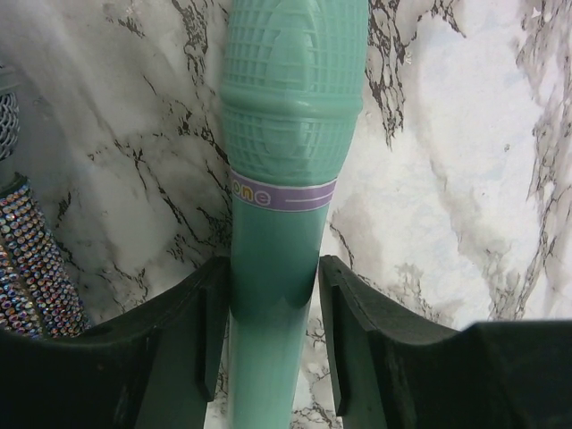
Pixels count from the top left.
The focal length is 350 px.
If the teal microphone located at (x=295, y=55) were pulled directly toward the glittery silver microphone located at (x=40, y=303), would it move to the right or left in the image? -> left
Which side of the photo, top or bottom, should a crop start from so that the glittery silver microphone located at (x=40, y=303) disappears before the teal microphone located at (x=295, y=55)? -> bottom
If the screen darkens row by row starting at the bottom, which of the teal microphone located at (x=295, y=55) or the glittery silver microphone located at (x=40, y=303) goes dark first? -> the glittery silver microphone
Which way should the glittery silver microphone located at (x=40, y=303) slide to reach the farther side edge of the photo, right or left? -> right
